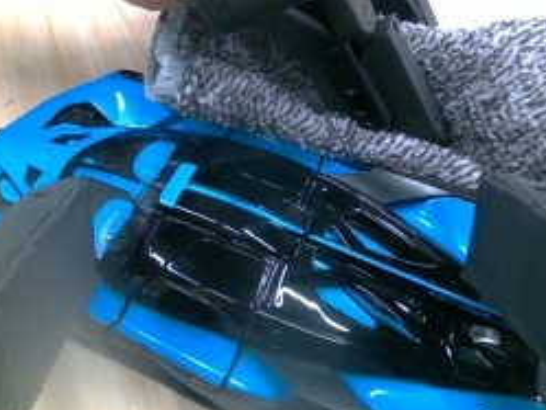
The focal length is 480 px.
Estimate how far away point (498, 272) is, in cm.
7.8
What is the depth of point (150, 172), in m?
0.100
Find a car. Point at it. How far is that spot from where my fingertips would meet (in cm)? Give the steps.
Where the fingertips would meet: at (276, 200), depth ≈ 11.2 cm
Car: at (281, 299), depth ≈ 8.2 cm
Ahead = object depth - fingertip depth = 8.2 - 11.2 = -3.0 cm
Right of the fingertips ≈ -0.1 cm
Down from the fingertips ≈ 1.5 cm
Distance = √(ahead² + right² + down²) = √((-3.0)² + (-0.1)² + 1.5²) = 3.4 cm
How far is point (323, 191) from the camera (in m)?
0.096
